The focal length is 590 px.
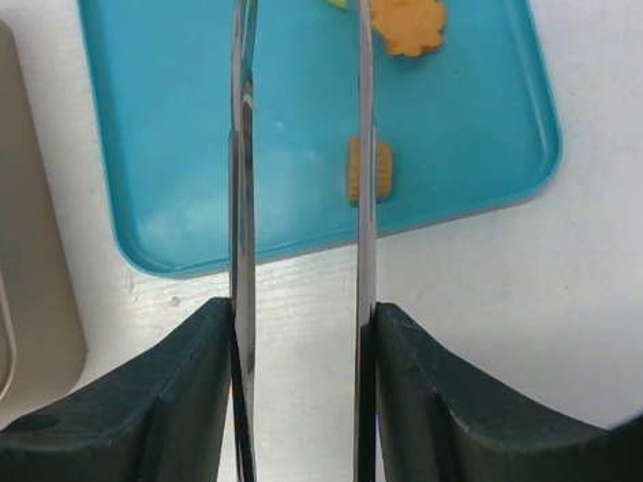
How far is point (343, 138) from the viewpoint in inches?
9.85

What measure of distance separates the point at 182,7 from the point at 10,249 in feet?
0.426

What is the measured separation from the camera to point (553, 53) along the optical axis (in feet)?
0.822

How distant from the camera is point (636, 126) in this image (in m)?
0.244

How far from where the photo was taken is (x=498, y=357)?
0.235 m

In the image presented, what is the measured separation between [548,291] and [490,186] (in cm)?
4.8

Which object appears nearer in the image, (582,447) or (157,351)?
(582,447)

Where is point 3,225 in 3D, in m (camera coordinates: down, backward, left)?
(-0.005, -0.211, 0.115)

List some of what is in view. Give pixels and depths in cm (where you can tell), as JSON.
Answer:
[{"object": "ribbed tan cookie", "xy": [384, 169], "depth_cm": 24.4}, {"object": "tweezers", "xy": [240, 186]}, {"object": "orange leaf cookie", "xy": [403, 2], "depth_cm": 23.7}, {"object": "tray", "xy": [175, 186], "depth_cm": 25.3}]

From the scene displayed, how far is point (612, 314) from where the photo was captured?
23.5 centimetres

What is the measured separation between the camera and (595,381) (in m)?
0.232

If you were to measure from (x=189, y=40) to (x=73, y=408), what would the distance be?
0.214 metres

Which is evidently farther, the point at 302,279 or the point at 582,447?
the point at 302,279

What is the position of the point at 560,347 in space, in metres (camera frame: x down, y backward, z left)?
(0.042, -0.234, -0.094)

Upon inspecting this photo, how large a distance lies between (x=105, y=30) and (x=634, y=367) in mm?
265

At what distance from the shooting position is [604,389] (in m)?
0.231

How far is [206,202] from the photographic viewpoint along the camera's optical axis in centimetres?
25.1

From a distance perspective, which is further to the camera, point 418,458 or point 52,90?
point 52,90
